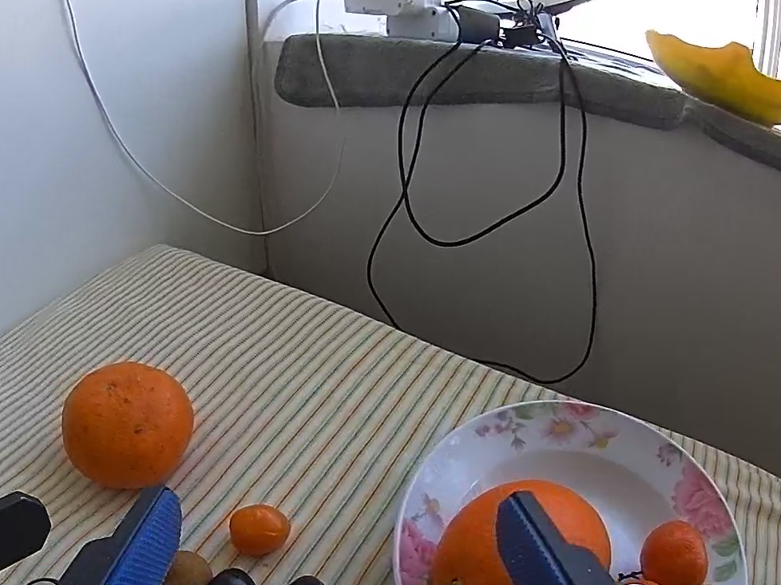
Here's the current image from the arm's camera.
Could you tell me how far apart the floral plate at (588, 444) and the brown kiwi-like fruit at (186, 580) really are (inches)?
8.4 in
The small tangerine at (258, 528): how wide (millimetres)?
29 mm
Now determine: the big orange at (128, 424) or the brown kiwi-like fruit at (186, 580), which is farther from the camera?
the big orange
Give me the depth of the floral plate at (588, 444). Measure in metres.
0.239 m
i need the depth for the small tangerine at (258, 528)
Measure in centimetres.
21.5 cm
